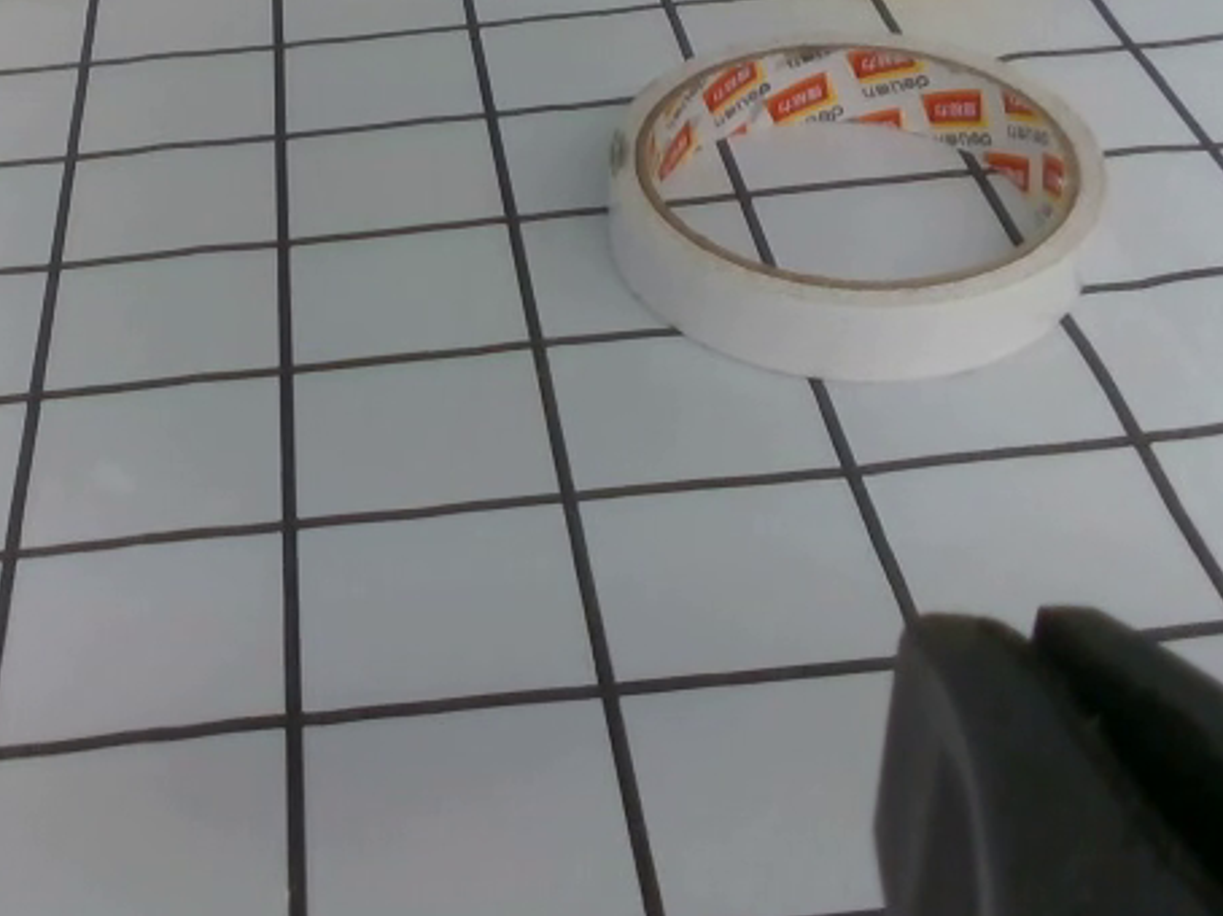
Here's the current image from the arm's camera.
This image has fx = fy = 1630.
Question: I'm curious how wide the tape roll located at <777, 319> is.
Answer: ~9.0 cm

